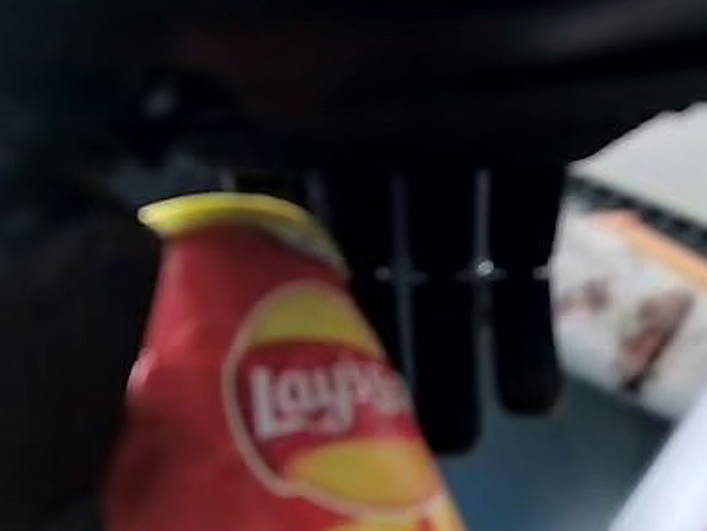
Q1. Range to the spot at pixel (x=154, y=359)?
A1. 9cm

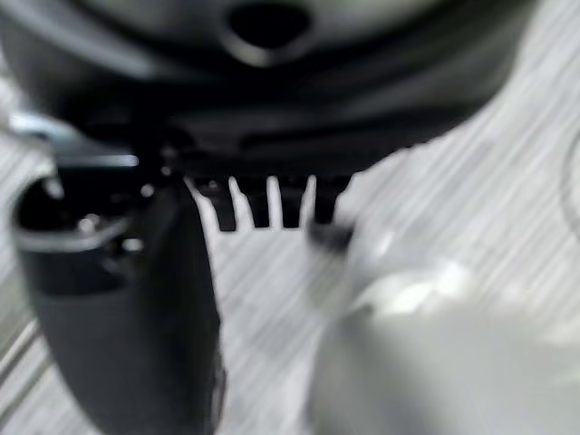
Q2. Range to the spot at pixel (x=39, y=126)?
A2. 6cm

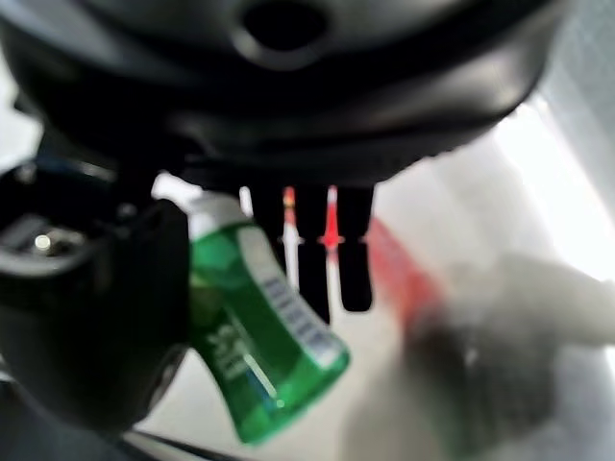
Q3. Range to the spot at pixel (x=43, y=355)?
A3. 6cm

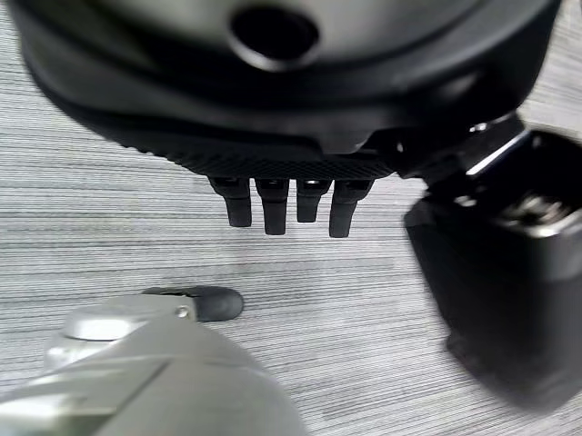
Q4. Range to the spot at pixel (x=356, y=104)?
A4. 6cm

